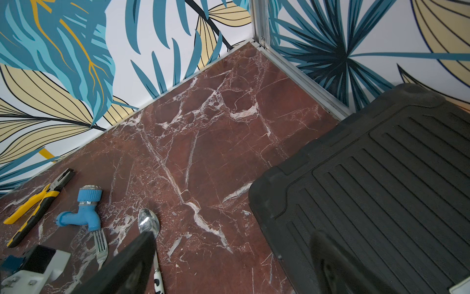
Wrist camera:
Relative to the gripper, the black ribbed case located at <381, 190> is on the right.
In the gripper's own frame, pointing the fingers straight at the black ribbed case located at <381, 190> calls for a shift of 16.1 centimetres right and 3.3 centimetres down.
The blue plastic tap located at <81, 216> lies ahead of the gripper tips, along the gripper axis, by 16.6 centimetres.
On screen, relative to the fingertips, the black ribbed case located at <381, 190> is higher.
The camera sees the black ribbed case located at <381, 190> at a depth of 17.8 centimetres.
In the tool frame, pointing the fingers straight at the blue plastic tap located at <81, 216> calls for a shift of 29.8 centimetres left and 17.5 centimetres down.
